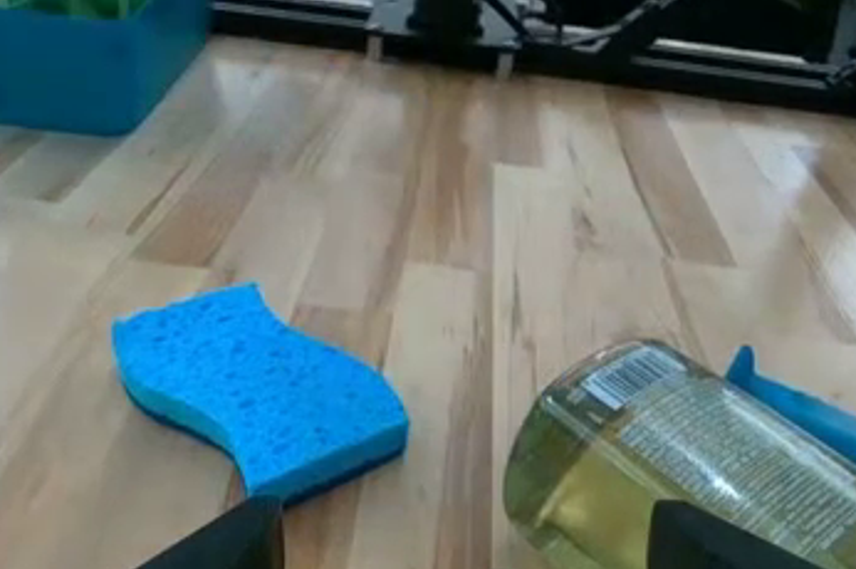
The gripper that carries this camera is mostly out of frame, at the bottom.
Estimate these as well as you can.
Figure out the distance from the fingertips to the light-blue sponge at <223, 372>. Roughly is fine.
I'd put it at 20cm.
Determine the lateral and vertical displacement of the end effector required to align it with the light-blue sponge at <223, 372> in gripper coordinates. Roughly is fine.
You'd move 8cm left and 3cm down.
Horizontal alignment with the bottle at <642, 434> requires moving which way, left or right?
That's right.
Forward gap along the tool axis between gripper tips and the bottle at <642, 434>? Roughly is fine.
10cm forward.
